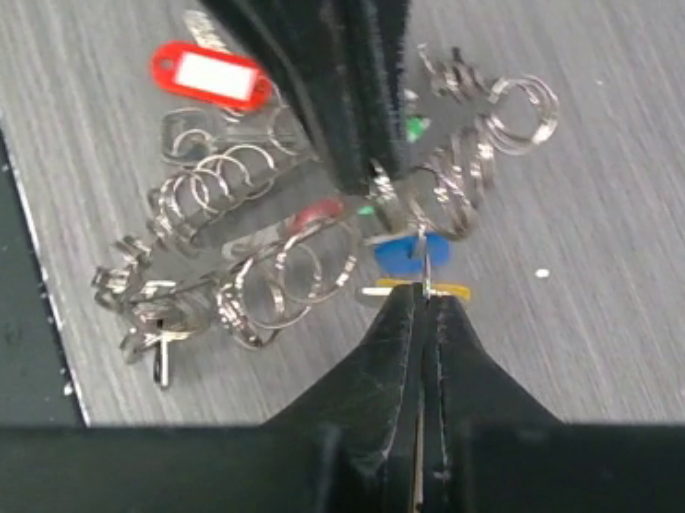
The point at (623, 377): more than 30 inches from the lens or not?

no

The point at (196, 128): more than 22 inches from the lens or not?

no

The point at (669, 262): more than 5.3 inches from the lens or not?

yes

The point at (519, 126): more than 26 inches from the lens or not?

no

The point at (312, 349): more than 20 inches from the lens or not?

no

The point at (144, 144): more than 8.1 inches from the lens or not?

yes

